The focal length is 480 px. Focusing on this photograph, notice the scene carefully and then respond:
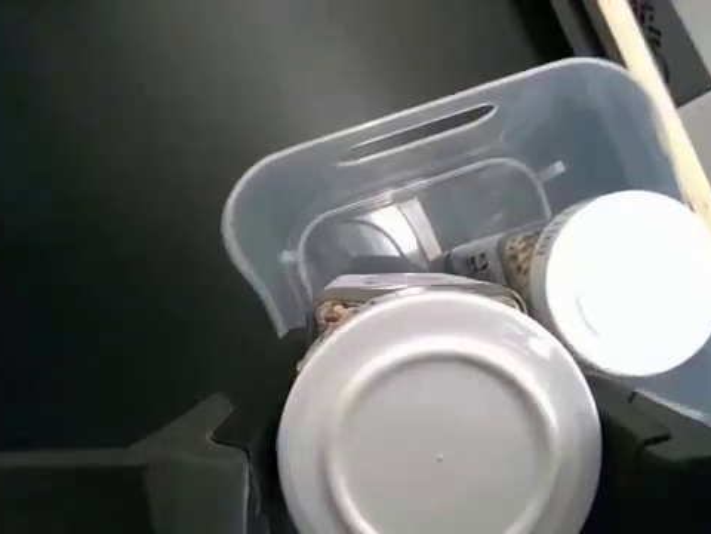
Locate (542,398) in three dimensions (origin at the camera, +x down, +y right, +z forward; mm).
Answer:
(19, 27, 69)

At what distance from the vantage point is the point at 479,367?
0.071m

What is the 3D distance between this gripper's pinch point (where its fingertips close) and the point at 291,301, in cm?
12.5

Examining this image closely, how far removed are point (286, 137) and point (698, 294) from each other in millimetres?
183

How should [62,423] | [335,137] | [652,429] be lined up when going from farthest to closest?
1. [62,423]
2. [335,137]
3. [652,429]

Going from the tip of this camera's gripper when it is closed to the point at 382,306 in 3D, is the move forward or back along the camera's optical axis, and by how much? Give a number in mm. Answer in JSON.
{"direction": "back", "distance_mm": 36}

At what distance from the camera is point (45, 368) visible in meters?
0.232

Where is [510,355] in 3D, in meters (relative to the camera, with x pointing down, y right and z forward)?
(0.013, 0.023, 0.070)

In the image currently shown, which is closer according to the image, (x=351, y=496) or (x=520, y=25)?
(x=351, y=496)

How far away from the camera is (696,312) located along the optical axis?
4.55 inches

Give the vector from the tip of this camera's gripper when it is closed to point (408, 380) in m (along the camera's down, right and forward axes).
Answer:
(-0.002, -0.005, -0.037)

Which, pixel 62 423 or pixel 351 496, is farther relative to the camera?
pixel 62 423

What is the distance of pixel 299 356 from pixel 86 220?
0.634 feet

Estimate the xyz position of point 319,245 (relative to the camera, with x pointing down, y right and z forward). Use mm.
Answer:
(-10, -17, 232)

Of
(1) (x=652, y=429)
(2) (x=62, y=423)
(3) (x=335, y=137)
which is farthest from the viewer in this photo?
(2) (x=62, y=423)

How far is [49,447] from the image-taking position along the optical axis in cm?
22.9

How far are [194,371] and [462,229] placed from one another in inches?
5.72

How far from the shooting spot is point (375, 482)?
0.232 feet

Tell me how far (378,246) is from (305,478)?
0.548 feet

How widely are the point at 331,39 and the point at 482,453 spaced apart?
0.731ft

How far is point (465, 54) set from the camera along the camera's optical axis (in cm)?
23.9

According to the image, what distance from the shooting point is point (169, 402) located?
23.0 cm

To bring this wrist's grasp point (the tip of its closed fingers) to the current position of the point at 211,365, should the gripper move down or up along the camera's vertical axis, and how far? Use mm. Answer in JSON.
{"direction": "down", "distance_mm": 28}

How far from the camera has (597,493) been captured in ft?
0.228

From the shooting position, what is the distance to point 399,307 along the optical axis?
0.239 ft

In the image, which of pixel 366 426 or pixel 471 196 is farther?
pixel 471 196

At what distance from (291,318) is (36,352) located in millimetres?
126
